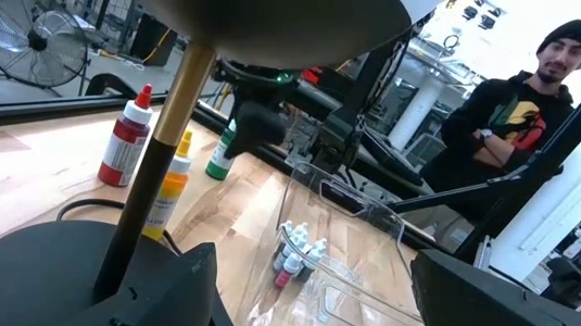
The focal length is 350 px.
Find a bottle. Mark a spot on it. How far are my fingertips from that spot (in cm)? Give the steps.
Where the fingertips would meet: at (319, 261), depth ≈ 11.0 cm
Bottle: at (129, 132), depth ≈ 39.2 cm
Forward = object depth − fingertip depth = 39.2 − 11.0 = 28.2 cm
Right of the fingertips ≈ -18.5 cm
Down from the fingertips ≈ -9.5 cm
Straight-line distance = √(forward² + right² + down²) = √(28.2² + (-18.5)² + (-9.5)²) = 35.0 cm
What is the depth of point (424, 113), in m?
3.429
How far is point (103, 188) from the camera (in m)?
0.404
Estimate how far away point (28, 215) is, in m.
0.313
